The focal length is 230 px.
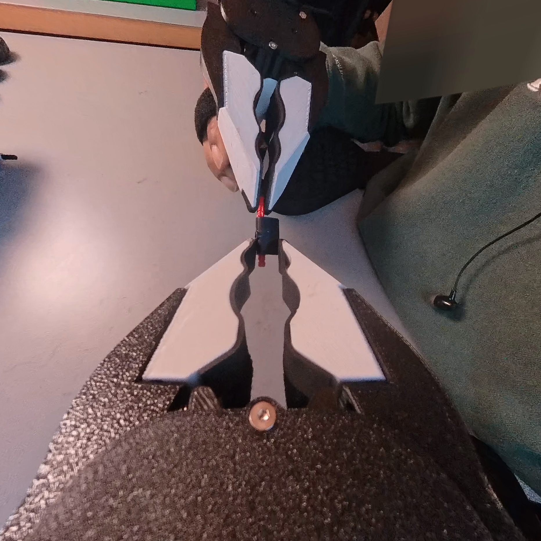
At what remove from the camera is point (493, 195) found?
16.8 centimetres

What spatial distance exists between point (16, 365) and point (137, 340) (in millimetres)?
167

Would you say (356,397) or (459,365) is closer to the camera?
(356,397)

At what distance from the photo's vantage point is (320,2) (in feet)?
2.220

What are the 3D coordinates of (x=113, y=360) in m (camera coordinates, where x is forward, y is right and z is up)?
(0.068, -0.046, -0.026)

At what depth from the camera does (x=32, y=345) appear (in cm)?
16.9

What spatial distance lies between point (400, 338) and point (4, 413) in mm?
234

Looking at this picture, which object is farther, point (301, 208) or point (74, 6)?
point (74, 6)

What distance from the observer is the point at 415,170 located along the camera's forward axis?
0.238 m

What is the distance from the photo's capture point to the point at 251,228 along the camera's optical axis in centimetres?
25.4

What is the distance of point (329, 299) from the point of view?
92 millimetres

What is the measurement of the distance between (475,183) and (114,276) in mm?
301

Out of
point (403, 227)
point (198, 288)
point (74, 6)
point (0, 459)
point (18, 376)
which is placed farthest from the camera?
point (74, 6)

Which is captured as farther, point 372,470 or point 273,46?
point 273,46

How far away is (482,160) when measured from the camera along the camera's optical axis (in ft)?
0.570

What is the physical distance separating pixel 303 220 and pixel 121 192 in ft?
0.664

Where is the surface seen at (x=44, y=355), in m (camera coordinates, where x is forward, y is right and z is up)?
(0.168, -0.162, -0.061)

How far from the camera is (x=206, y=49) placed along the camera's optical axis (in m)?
0.143

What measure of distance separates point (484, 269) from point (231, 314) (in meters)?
0.192

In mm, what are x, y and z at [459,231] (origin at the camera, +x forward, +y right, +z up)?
(186, 149, 31)

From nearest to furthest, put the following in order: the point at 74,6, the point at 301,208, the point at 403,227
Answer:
the point at 403,227
the point at 301,208
the point at 74,6

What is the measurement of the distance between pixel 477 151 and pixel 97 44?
599 millimetres

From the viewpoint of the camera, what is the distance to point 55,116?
0.297 metres
